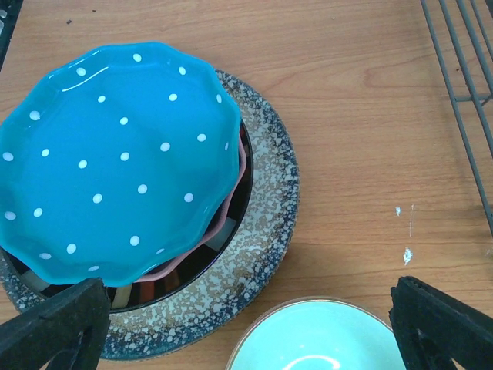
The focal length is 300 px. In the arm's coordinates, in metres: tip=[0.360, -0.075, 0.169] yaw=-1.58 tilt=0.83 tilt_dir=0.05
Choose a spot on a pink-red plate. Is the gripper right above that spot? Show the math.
Pink-red plate: at (243, 159)
Going straight down, the gripper lands at: (261, 305)
Gap right in the picture ≈ -0.010 m
Gap up in the picture ≈ 0.099 m
Picture right, in the arm's axes = (cos(yaw), sin(yaw)) = (cos(-1.58), sin(-1.58)) = (-0.009, -1.000)
Picture up, in the arm's axes = (-sin(yaw), cos(yaw)) = (1.000, -0.009)
Move = gap right · picture right + gap up · picture up = -0.010 · (-0.009, -1.000) + 0.099 · (1.000, -0.009) = (0.099, 0.009) m
New position = tip + move = (0.360, -0.075) + (0.099, 0.009) = (0.459, -0.066) m
Distance to move = √(0.099² + 0.009²) = 0.099 m
Lined up (within 0.02 m)? 0.099 ≥ 0.02, so no
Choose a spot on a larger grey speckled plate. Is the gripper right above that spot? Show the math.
Larger grey speckled plate: at (266, 232)
Going straight down, the gripper lands at: (261, 305)
Gap right in the picture ≈ 0.004 m
Gap up in the picture ≈ 0.056 m
Picture right, in the arm's axes = (cos(yaw), sin(yaw)) = (cos(-1.58), sin(-1.58)) = (-0.009, -1.000)
Picture up, in the arm's axes = (-sin(yaw), cos(yaw)) = (1.000, -0.009)
Move = gap right · picture right + gap up · picture up = 0.004 · (-0.009, -1.000) + 0.056 · (1.000, -0.009) = (0.056, -0.005) m
New position = tip + move = (0.360, -0.075) + (0.056, -0.005) = (0.416, -0.080) m
Distance to move = √(0.056² + (-0.005)²) = 0.056 m
Lined up (within 0.02 m)? 0.056 ≥ 0.02, so no
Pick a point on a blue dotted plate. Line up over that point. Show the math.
Blue dotted plate: at (116, 162)
Going straight down, the gripper lands at: (261, 305)
Gap right in the picture ≈ -0.110 m
Gap up in the picture ≈ 0.104 m
Picture right, in the arm's axes = (cos(yaw), sin(yaw)) = (cos(-1.58), sin(-1.58)) = (-0.009, -1.000)
Picture up, in the arm's axes = (-sin(yaw), cos(yaw)) = (1.000, -0.009)
Move = gap right · picture right + gap up · picture up = -0.110 · (-0.009, -1.000) + 0.104 · (1.000, -0.009) = (0.105, 0.109) m
New position = tip + move = (0.360, -0.075) + (0.105, 0.109) = (0.465, 0.034) m
Distance to move = √(0.105² + 0.109²) = 0.151 m
Lined up before moving (within 0.02 m)? 0.151 ≥ 0.02, so no
